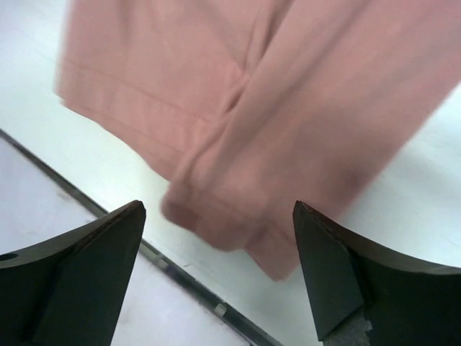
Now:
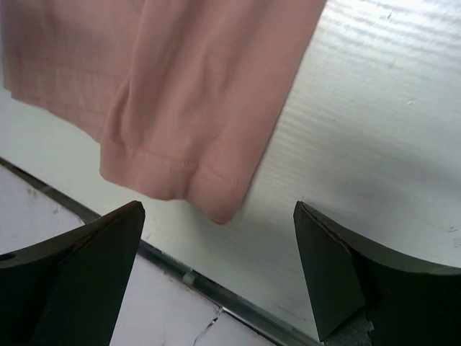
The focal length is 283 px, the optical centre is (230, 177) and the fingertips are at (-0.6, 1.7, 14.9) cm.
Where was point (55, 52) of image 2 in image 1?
[122, 70]
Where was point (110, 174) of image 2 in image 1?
[173, 214]
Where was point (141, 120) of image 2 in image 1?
[216, 169]
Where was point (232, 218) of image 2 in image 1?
[287, 276]
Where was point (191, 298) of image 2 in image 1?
[224, 332]
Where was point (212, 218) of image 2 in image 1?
[269, 274]
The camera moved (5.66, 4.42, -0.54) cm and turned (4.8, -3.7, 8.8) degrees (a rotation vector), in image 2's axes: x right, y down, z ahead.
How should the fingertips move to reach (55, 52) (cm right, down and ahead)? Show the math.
Match in image 1: (122, 70)
Lens distortion: small
Without the rotation = (122, 70) rotated by (-4.8, 3.7, -8.8) degrees = (132, 114)
Shift in x = 132 − 55 = 77 px
Pixels from centre = 132 − 230 = -98 px
Depth = (focal length × move right − pixels from centre × move ahead) ÷ shift = (283 × 5.66 − (-98) × (-0.54)) ÷ 77 = (1601.78 − 52.92) ÷ 77 = 1548.86 ÷ 77 = 20.1 cm
Right of the camera ≈ -12.6 cm
Down from the camera ≈ -9.0 cm
Offset = (right, down, depth) − fingertips = (-12.6, -9.0, 20.1) − (-0.6, 1.7, 14.9) = (-12.0, -10.7, 5.2) cm
Between the fingers? no
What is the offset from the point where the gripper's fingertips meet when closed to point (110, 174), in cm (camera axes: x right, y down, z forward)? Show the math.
Match in image 1: (173, 214)
Lens distortion: small
Without the rotation = (173, 214) rotated by (-4.8, 3.7, -8.8) degrees = (199, 245)
Shift in x = 199 − 110 = 89 px
Pixels from centre = 199 − 230 = -31 px
Depth = (focal length × move right − pixels from centre × move ahead) ÷ shift = (283 × 5.66 − (-31) × (-0.54)) ÷ 89 = (1601.78 − 16.74) ÷ 89 = 1585.04 ÷ 89 = 17.8 cm
Right of the camera = (x − centre x) × depth ÷ focal length = (110 − 230) × 17.8 ÷ 283 = -7.5 cm
Down from the camera = (y − centre y) × depth ÷ focal length = (174 − 177) × 17.8 ÷ 283 = -0.2 cm
Offset = (right, down, depth) − fingertips = (-7.5, -0.2, 17.8) − (-0.6, 1.7, 14.9) = (-6.9, -1.9, 2.9) cm
Between the fingers? no
